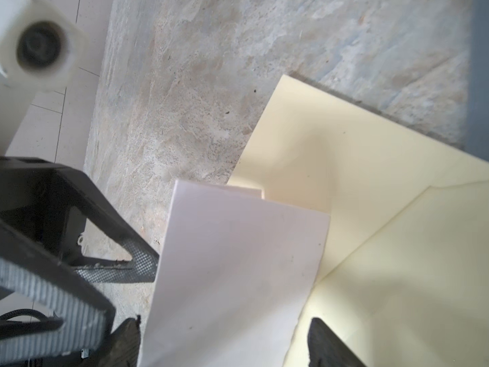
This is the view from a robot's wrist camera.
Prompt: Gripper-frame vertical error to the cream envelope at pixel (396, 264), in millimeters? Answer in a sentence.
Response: In gripper coordinates, the vertical correction needed to align with the cream envelope at pixel (396, 264) is 20 mm up.

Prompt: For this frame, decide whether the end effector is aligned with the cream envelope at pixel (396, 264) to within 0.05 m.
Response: Nope.

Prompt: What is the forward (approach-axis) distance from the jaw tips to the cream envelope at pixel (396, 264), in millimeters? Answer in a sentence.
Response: The along-axis distance from the fingertips to the cream envelope at pixel (396, 264) works out to 14 mm.

